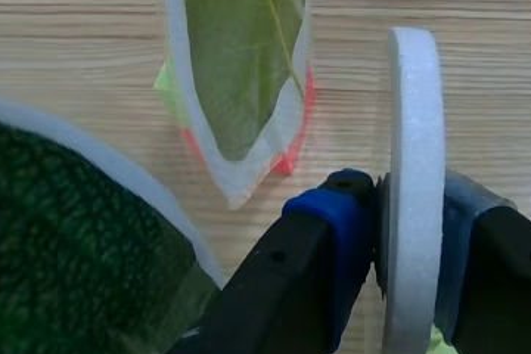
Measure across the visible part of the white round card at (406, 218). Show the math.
Actual span ~ 1.2 cm
Edge pixels: (384, 217), (441, 221)
Span in pixels = sqrt((441 - 384)**2 + (221 - 217)**2) = 57 px
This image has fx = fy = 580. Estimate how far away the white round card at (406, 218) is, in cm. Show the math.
Depth = focal length * actual span / span in pixels = 580 * 1.2 / 57 = 12.2 cm
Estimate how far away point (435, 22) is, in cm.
20.8
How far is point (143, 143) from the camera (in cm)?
19.6
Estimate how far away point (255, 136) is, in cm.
14.8
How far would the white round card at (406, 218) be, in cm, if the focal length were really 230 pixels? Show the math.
Depth = focal length * actual span / span in pixels = 230 * 1.2 / 57 = 4.8 cm
